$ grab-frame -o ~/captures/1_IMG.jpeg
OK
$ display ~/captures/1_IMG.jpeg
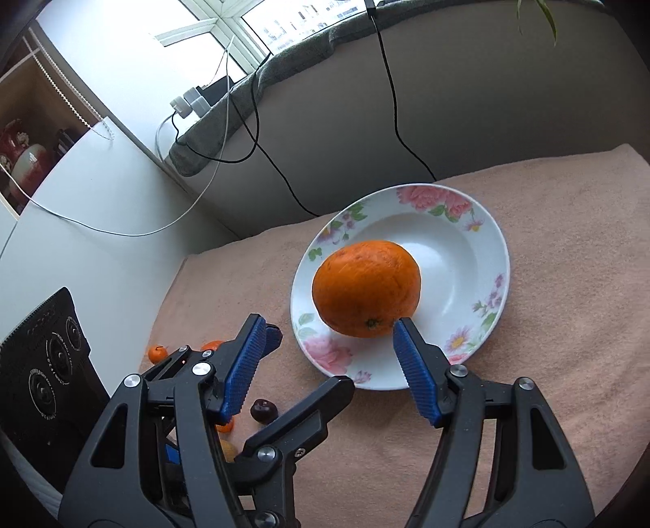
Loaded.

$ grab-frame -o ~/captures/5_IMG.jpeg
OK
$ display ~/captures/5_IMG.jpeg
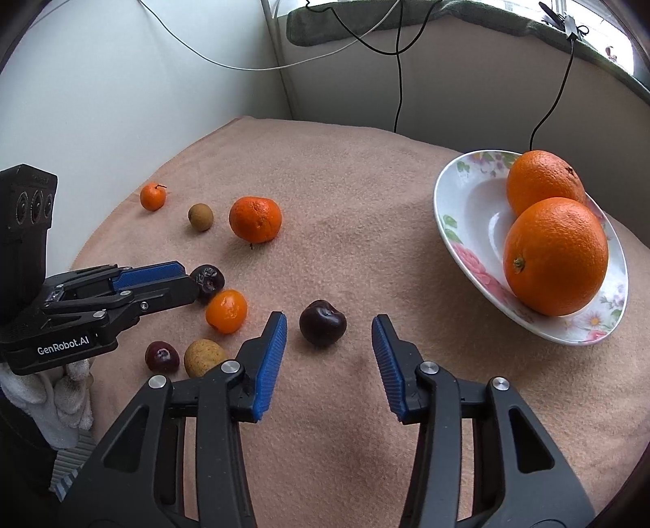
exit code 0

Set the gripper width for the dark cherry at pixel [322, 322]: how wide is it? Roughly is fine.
1 in wide.
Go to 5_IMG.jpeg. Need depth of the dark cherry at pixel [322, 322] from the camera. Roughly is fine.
It's roughly 5 in from the lens.
